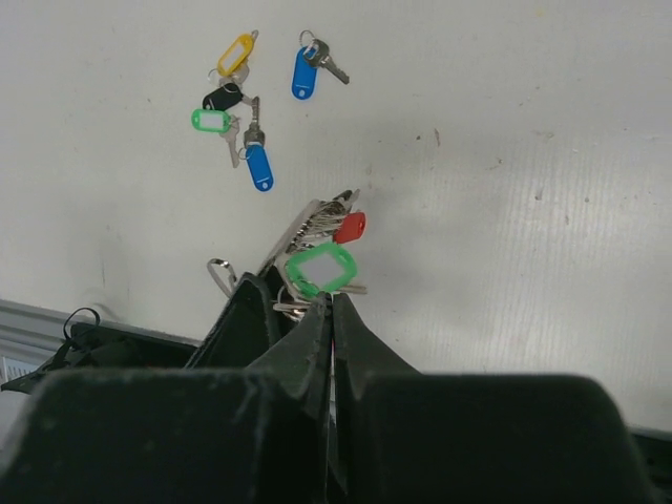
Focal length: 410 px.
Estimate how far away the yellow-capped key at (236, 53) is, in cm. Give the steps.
Real size ≈ 5.5 cm
Edge pixels: (220, 72), (257, 31)
Apparent size = √((257 − 220)² + (72 − 31)²) = 55 px
Depth = focal length × real size ÷ apparent size = 410 × 5.5 ÷ 55 = 41.0 cm
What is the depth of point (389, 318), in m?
0.398
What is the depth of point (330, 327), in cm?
11.2
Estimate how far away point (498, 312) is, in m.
0.363
